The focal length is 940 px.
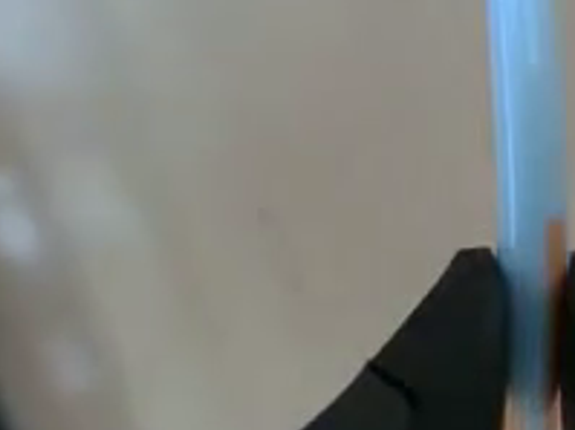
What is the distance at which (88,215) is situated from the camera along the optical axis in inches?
10.08

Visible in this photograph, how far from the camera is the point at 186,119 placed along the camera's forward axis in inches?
8.75

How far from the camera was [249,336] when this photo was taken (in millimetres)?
233

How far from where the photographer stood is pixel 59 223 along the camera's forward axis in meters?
0.265

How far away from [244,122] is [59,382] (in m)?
0.118

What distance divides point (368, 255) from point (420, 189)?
0.072ft

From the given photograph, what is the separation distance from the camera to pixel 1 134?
26.7 cm

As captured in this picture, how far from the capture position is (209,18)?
0.207 m

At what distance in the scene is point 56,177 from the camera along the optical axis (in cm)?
25.9

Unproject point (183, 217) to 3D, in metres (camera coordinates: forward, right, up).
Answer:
(0.234, -0.024, 0.000)

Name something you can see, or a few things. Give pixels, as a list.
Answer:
- orange-and-white toothbrush (504, 36)

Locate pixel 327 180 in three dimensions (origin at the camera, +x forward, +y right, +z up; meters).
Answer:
(0.202, 0.009, 0.008)

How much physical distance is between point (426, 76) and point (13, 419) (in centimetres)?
19.5

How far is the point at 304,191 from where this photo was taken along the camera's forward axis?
8.16 inches
